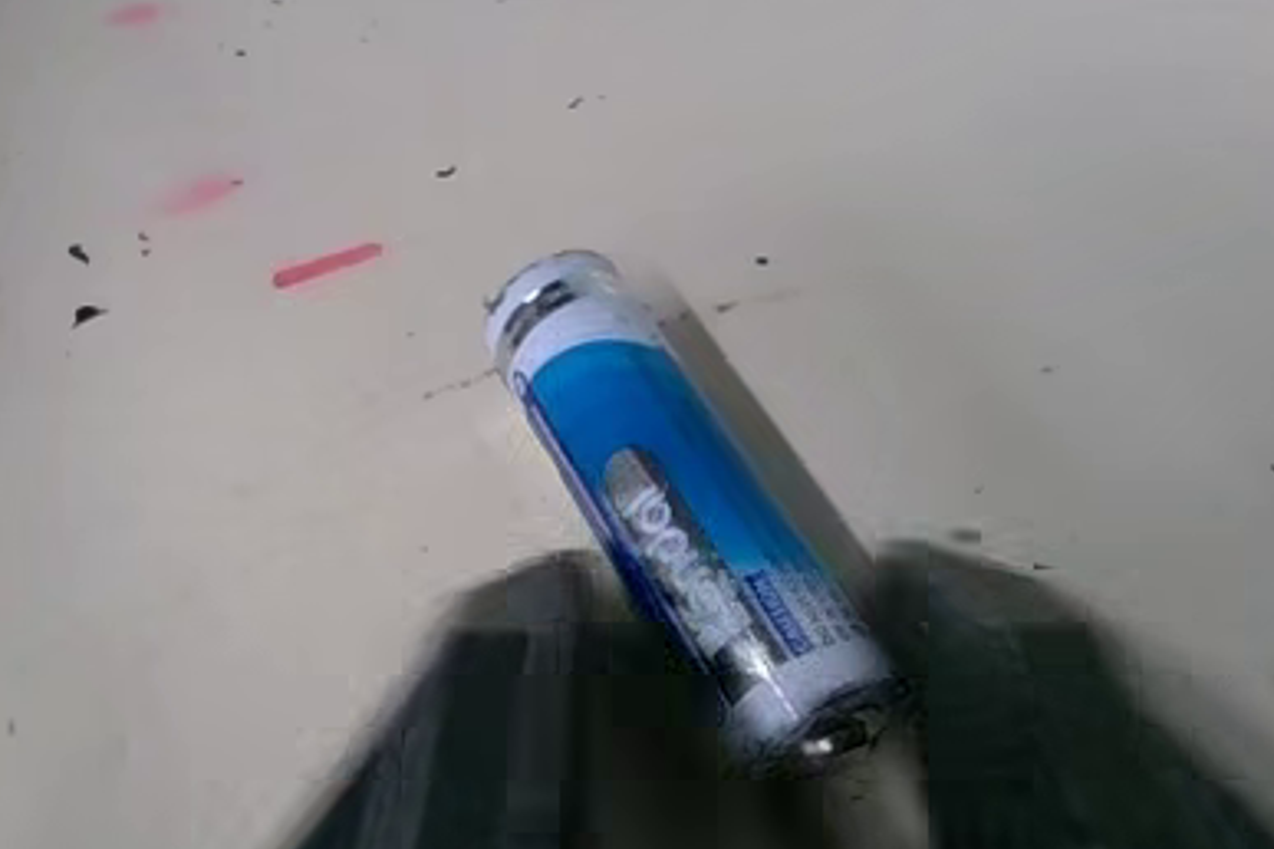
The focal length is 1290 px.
Operator: Tell me how wide the battery is.
Robot: Probably around 1.2 cm.
Operator: How far does the camera sit from the battery?
Robot: 9.2 cm from the camera.
